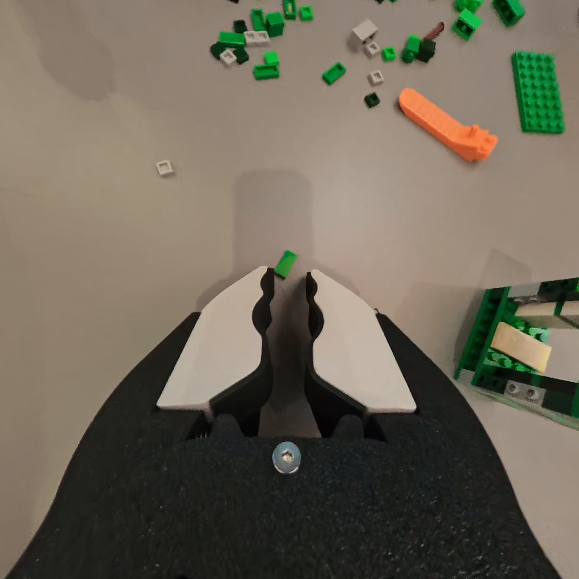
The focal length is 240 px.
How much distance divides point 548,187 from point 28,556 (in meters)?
0.294

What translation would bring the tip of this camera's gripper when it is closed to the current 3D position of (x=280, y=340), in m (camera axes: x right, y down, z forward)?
(-0.005, 0.040, 0.001)

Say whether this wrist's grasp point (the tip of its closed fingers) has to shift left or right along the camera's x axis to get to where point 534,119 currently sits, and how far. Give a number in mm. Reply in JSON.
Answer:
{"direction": "right", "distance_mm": 180}

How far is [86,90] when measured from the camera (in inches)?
5.83

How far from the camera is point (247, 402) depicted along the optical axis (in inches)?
2.74

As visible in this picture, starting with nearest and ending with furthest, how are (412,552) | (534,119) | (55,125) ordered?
(412,552)
(55,125)
(534,119)

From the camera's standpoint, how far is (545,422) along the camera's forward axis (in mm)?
155

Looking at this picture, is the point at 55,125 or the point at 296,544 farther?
the point at 55,125

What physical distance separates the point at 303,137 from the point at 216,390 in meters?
0.162

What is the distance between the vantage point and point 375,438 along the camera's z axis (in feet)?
0.202

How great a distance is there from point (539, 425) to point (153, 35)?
1.153 feet

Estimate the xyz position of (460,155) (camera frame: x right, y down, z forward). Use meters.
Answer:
(0.121, -0.095, 0.172)

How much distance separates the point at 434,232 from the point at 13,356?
25.5 centimetres

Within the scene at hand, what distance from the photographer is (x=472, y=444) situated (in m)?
0.055

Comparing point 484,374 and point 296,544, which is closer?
point 296,544

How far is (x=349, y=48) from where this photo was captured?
172mm

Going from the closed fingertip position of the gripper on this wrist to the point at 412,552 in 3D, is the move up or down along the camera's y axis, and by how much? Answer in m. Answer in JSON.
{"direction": "down", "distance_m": 0.051}

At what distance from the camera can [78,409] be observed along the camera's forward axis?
5.04 inches

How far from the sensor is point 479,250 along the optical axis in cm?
16.5

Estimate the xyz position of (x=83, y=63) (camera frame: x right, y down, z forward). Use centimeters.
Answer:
(-12.7, -14.0, 15.0)

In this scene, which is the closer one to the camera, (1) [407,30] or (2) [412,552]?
(2) [412,552]

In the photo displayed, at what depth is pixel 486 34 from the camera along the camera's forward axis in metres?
0.187

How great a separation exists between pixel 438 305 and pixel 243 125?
0.171 m

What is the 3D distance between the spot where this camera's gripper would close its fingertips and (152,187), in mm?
98

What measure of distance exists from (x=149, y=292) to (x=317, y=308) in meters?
0.100

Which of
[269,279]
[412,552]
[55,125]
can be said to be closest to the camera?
[412,552]

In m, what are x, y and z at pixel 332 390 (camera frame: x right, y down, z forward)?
(0.012, 0.028, 0.067)
